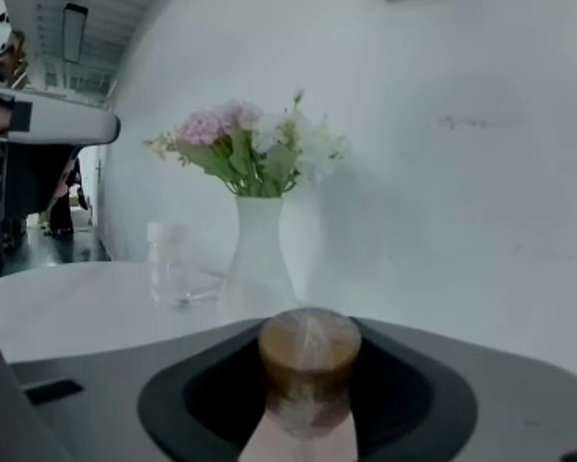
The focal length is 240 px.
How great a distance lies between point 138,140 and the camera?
49.95 inches

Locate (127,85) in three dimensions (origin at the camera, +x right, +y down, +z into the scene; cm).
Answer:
(-148.0, -125.5, 167.3)

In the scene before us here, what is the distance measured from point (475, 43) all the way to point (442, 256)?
29.3 centimetres

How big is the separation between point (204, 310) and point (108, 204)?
2705 mm

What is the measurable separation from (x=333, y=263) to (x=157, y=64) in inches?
55.85

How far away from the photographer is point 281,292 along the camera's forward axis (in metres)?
0.297

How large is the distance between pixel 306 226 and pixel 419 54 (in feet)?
1.098

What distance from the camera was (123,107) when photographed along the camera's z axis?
69.07 inches

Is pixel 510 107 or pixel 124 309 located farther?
pixel 124 309

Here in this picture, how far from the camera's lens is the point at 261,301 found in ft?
0.932

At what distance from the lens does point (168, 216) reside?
922mm

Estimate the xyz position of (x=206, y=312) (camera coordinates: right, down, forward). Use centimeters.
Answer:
(-14.2, 14.3, 39.8)

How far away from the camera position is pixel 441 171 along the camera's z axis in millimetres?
262

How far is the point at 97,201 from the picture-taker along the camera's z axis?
3392mm

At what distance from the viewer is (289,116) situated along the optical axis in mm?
210

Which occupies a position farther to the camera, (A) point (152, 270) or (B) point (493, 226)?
(A) point (152, 270)

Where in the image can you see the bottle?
(308,370)

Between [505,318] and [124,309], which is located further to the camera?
[124,309]
